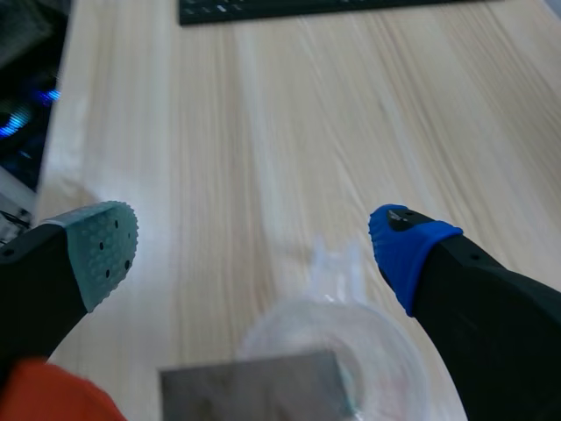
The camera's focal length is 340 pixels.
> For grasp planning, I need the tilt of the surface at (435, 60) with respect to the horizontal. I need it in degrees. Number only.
0
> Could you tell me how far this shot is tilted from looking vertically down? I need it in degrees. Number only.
27
